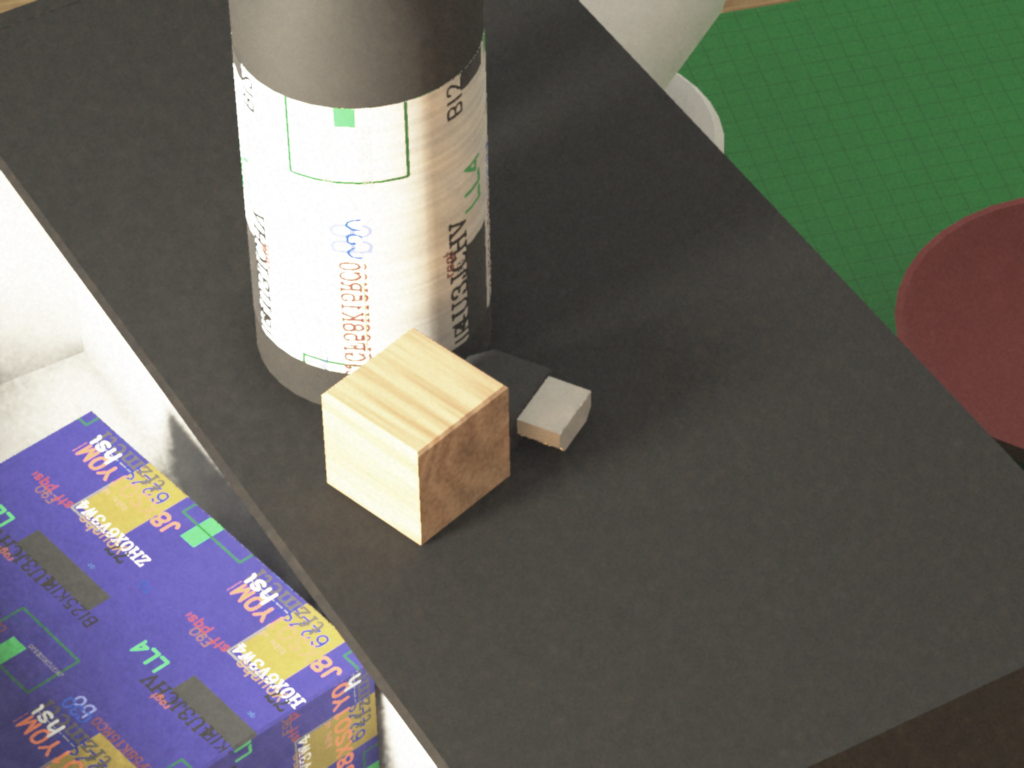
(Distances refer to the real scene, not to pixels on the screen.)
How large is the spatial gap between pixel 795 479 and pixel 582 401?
0.063 m

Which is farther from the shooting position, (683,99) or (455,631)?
(683,99)

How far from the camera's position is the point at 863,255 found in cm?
152.8

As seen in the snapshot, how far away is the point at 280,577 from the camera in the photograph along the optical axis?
117.4 cm

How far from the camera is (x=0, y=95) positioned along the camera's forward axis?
117.2 cm

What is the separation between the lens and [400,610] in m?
1.017

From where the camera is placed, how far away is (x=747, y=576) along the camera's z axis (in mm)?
1024

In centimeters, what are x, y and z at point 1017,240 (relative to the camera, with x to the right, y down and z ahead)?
(19.8, -5.6, 149.3)

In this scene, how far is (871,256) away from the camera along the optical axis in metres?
1.528

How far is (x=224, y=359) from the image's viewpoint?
3.566 ft

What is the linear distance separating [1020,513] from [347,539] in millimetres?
184

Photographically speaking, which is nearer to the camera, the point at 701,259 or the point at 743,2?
the point at 701,259

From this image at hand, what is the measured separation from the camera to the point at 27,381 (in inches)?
50.11

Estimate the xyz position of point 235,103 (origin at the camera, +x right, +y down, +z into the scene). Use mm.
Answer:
(-85, -86, 1168)

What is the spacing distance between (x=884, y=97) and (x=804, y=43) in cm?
4.8

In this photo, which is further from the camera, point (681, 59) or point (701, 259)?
point (681, 59)

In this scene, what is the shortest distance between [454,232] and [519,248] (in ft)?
0.273
